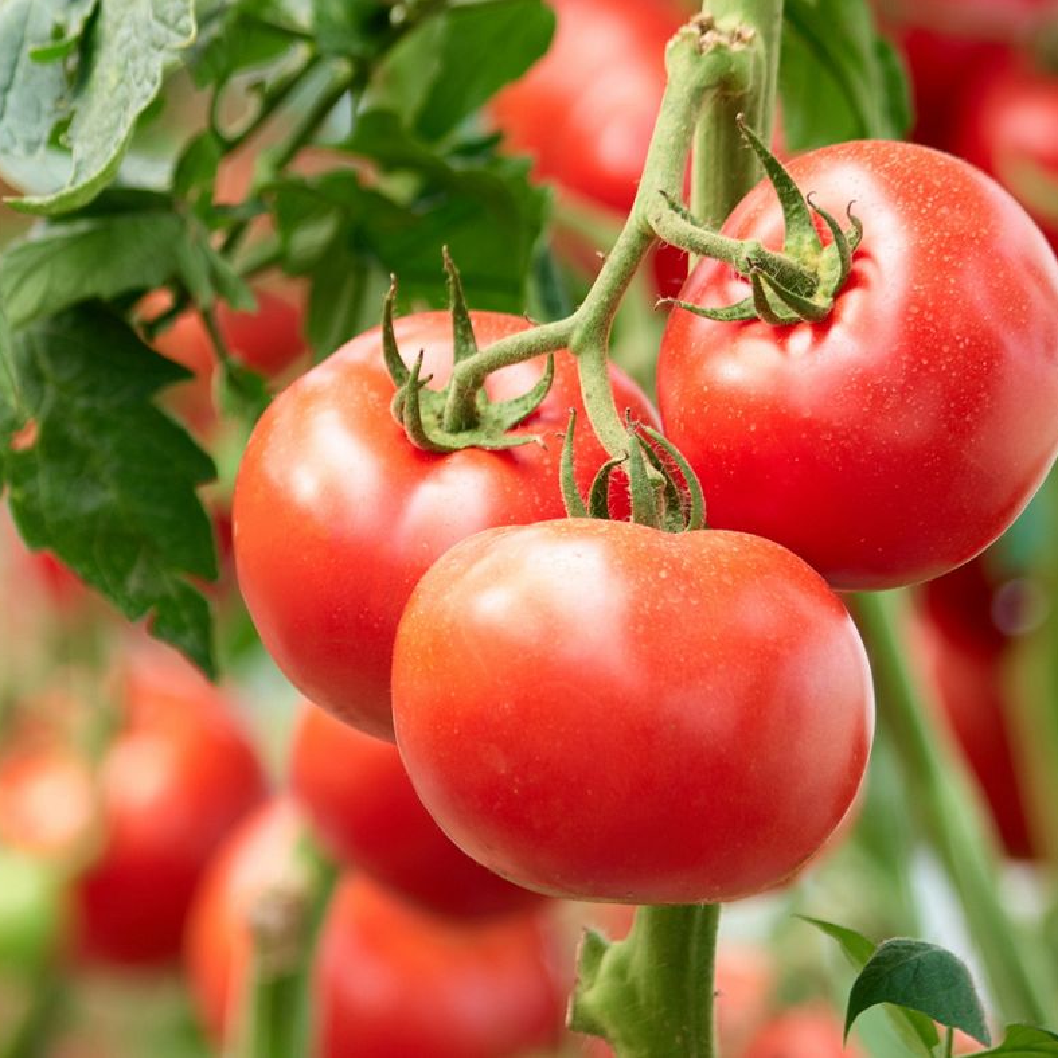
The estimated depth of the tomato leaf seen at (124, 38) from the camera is 482 mm.
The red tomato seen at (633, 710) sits 440 mm from the camera.
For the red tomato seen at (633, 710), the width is 66 mm.
